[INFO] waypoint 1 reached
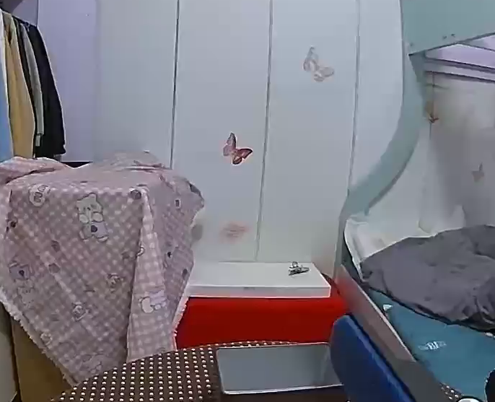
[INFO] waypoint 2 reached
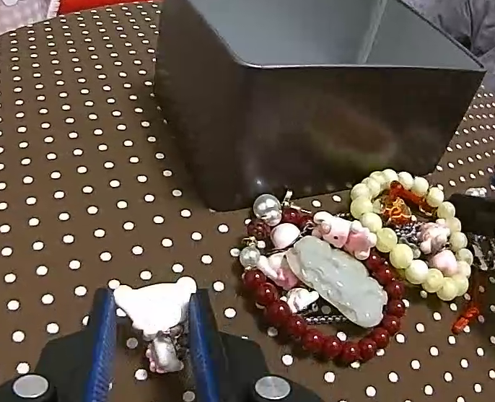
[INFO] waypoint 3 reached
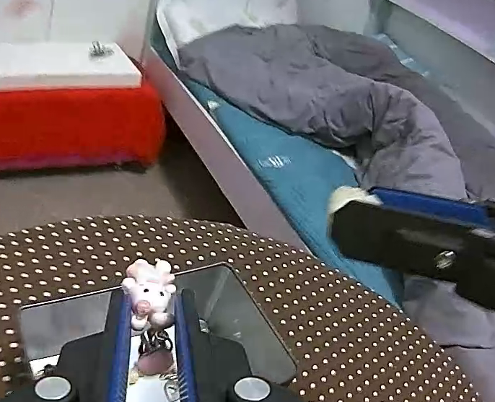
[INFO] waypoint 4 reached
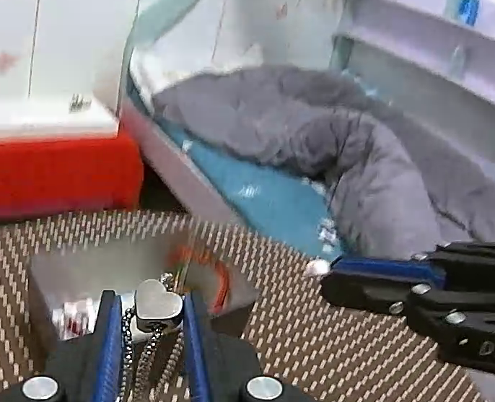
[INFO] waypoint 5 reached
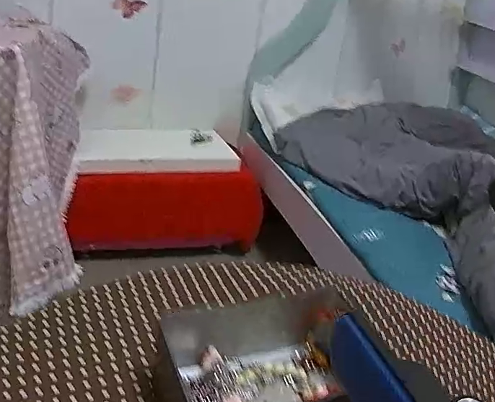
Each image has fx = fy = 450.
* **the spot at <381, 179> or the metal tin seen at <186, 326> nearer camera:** metal tin seen at <186, 326>
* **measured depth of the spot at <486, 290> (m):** 0.83
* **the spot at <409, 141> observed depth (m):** 1.45
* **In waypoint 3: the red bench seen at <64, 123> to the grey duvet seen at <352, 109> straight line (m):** 0.87
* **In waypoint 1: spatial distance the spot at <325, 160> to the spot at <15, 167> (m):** 1.27
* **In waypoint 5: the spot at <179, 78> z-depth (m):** 1.64
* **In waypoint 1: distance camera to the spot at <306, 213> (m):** 1.97
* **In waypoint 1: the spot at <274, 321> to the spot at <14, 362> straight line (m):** 0.95
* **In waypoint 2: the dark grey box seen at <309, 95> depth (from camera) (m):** 0.15
